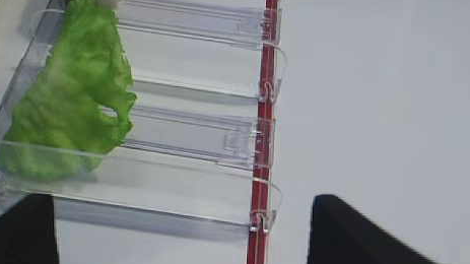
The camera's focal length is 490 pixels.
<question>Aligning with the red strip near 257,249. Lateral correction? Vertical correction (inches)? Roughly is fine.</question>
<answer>2in right and 4in down to line up with the red strip near 257,249.</answer>
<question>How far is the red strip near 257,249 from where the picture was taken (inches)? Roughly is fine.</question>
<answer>Roughly 12in.</answer>
